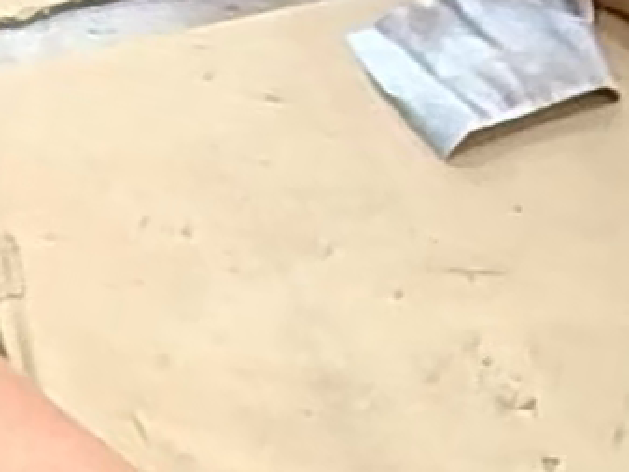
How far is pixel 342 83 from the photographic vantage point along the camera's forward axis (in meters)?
0.81

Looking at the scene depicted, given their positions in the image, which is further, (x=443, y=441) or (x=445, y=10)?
(x=445, y=10)

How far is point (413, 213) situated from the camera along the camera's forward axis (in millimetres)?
743

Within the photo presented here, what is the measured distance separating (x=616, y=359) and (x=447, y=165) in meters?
0.15

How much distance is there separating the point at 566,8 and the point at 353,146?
6.36 inches

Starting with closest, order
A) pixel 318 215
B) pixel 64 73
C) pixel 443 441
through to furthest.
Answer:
pixel 443 441 → pixel 318 215 → pixel 64 73

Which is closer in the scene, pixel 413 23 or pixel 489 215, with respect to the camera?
pixel 489 215

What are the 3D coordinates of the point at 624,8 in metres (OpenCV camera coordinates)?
(0.178, -0.131, 0.828)

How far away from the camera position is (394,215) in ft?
2.43

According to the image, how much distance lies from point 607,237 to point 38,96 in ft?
1.07

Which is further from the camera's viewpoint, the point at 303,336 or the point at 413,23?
the point at 413,23

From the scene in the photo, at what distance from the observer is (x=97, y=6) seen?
2.855 ft

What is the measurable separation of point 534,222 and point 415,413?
130 millimetres

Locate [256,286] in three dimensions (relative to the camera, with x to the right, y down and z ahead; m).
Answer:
(-0.029, 0.025, 0.705)

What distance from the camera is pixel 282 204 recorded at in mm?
747

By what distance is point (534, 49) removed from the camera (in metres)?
0.79

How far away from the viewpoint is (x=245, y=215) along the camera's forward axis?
0.74 meters

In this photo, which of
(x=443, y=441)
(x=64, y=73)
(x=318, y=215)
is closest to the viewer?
(x=443, y=441)

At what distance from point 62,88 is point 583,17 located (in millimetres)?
305

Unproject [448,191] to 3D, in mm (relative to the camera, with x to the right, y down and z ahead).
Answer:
(70, -24, 756)

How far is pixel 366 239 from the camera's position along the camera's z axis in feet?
2.40

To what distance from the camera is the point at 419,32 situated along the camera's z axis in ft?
2.72

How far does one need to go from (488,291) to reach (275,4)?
256 mm
